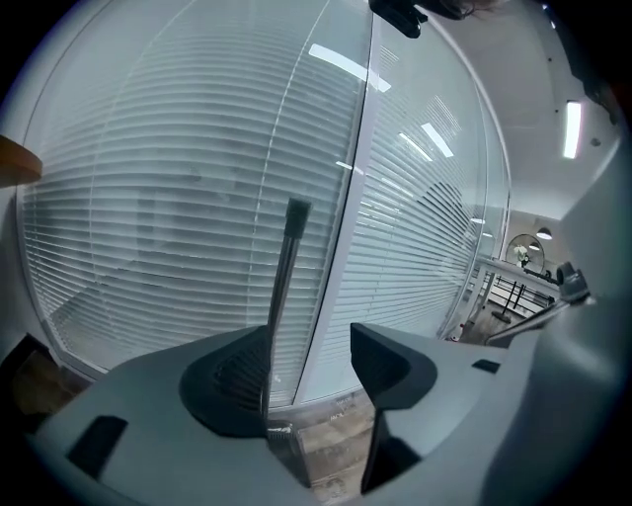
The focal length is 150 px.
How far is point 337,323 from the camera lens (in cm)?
36.7

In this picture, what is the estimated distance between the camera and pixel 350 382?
0.495 metres

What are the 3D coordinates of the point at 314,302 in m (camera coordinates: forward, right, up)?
(0.323, -0.003, -0.113)

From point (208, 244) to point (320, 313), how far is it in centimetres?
27.1

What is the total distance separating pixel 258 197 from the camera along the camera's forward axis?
0.228 metres

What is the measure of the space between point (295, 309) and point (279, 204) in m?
0.219

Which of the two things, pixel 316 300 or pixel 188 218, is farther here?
pixel 316 300

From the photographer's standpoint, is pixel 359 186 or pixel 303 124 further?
pixel 359 186

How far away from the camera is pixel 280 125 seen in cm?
20.6

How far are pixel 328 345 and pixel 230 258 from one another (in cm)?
34.1

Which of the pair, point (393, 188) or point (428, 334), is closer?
point (393, 188)

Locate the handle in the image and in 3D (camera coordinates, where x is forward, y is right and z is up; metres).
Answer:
(282, 288), at (0.162, -0.037, -0.040)

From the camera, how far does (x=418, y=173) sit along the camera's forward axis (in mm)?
348

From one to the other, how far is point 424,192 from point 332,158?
31.8 cm

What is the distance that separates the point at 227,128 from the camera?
177 mm

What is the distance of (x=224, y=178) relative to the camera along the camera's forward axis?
0.200 meters

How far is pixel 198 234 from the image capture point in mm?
205

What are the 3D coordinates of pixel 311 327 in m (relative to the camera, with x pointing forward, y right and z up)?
(0.338, -0.011, -0.182)
